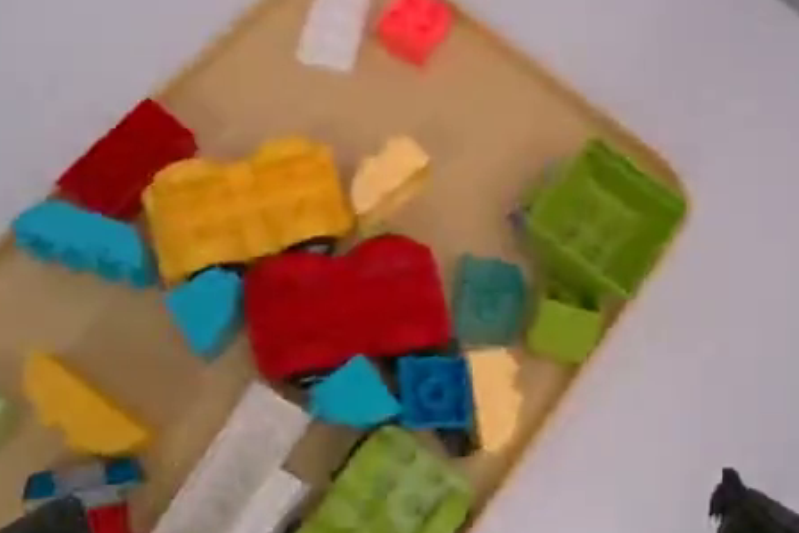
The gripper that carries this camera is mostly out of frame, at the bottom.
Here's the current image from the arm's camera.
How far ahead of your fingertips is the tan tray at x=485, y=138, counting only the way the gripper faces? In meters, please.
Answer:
About 0.323 meters.
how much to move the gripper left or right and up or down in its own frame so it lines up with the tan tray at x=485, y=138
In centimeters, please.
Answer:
The alignment correction needed for the tan tray at x=485, y=138 in the gripper's own frame is 4.7 centimeters to the right and 3.1 centimeters down.
